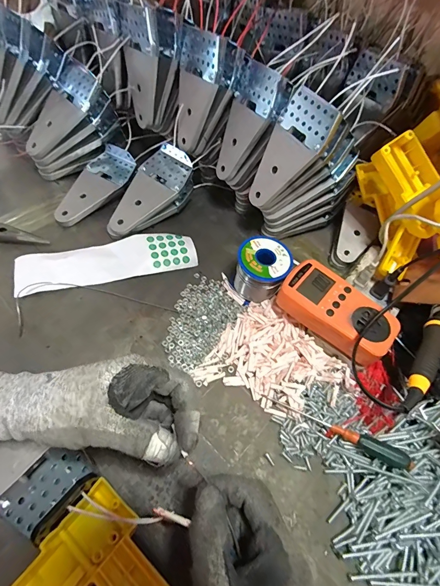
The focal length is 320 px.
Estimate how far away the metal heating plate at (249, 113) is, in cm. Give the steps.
Edge pixels: (264, 65), (225, 182)
Real span ≈ 15.8 cm
Apparent span = √((264 − 225)² + (182 − 65)²) = 123 px
Depth = focal length × real span / apparent span = 320 × 15.8 / 123 = 41.1 cm
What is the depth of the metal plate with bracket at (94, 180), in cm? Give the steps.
Edge pixels: (58, 223), (129, 152)
Real span ≈ 14.5 cm
Apparent span = √((129 − 58)² + (223 − 152)²) = 100 px
Depth = focal length × real span / apparent span = 320 × 14.5 / 100 = 46.4 cm
